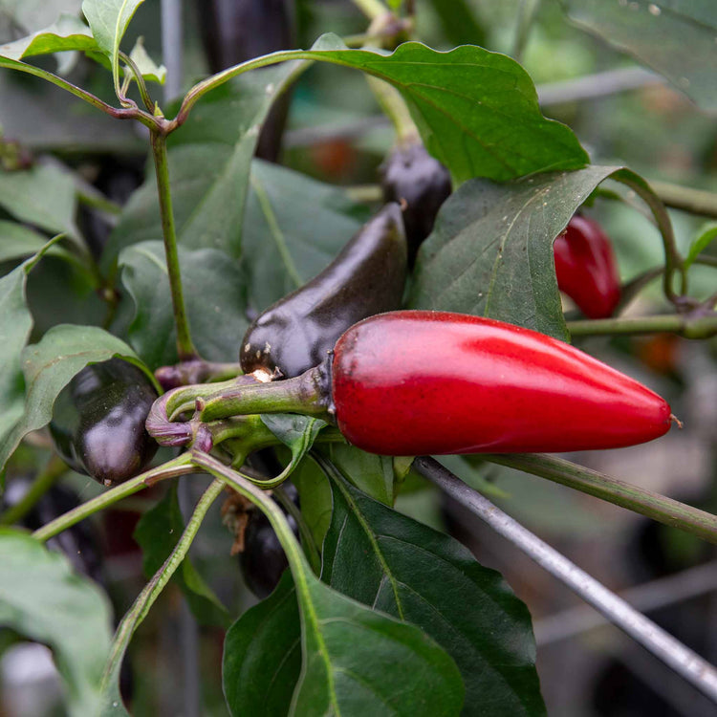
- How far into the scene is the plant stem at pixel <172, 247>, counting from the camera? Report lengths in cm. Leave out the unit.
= 23.2
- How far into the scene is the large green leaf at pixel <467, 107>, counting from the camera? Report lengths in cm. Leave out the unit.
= 24.7
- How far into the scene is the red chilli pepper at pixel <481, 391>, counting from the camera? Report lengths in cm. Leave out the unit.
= 20.1
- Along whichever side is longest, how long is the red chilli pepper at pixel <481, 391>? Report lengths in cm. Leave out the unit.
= 5.9
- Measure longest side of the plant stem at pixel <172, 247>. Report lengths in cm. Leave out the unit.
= 4.6
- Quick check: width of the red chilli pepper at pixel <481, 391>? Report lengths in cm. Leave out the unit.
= 2.3
